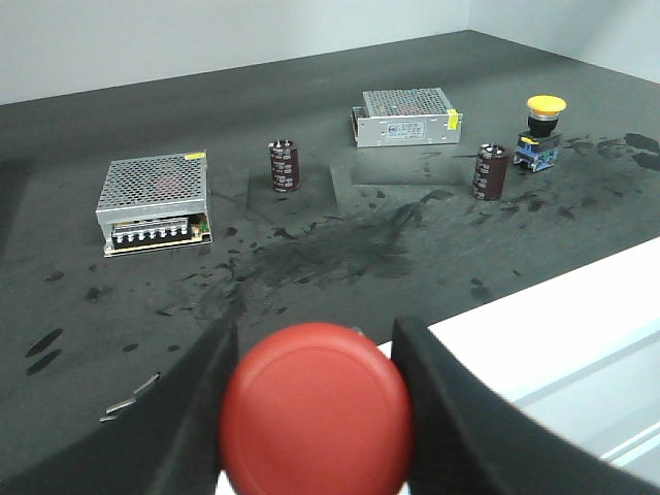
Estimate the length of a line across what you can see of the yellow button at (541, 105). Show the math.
True size ≈ 3.9 cm
Edge pixels: (527, 105), (566, 105)
Size in pixels = 566 - 527 = 39 px
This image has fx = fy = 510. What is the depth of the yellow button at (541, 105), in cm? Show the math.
Distance = focal length * true size / size in pixels = 510 * 3.9 / 39 = 51.0 cm
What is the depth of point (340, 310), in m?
0.398
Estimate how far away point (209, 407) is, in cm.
8.6
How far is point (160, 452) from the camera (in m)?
0.067
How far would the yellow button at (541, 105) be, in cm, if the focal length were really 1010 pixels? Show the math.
Distance = focal length * true size / size in pixels = 1010 * 3.9 / 39 = 101.0 cm
